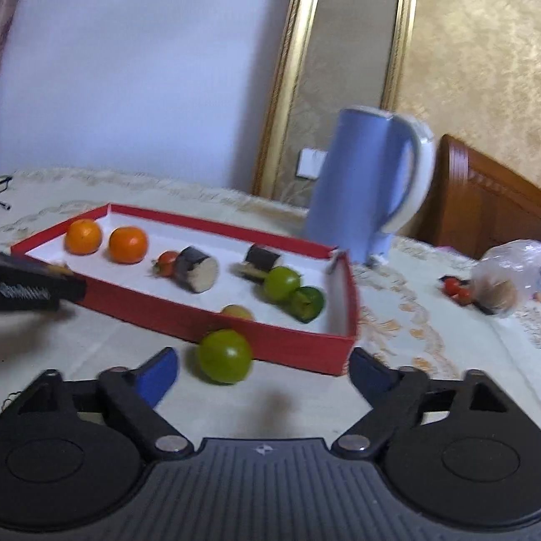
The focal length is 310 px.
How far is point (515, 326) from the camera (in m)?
0.36
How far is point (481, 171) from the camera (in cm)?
92.0
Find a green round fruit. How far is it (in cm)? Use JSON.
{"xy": [224, 352], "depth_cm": 18.5}
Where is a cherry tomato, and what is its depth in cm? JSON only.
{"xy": [452, 286], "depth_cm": 40.8}
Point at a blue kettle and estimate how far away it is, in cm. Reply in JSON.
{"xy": [365, 192], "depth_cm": 41.9}
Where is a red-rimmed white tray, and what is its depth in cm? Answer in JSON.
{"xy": [129, 294], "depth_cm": 20.9}
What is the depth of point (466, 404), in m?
0.07
